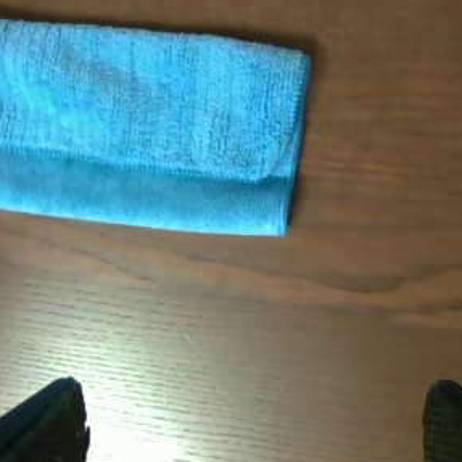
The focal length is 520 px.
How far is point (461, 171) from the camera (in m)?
0.298
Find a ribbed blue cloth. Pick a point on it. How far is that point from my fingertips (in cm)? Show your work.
Where the fingertips would meet: pixel (248, 421), depth ≈ 9.5 cm
Ribbed blue cloth: pixel (119, 126), depth ≈ 30.4 cm
Ahead = object depth - fingertip depth = 30.4 - 9.5 = 20.9 cm
Right of the fingertips ≈ -7.5 cm
Down from the fingertips ≈ -9.5 cm
Distance = √(ahead² + right² + down²) = √(20.9² + (-7.5)² + (-9.5)²) = 24.2 cm
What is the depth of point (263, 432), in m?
0.323
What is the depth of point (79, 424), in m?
0.093
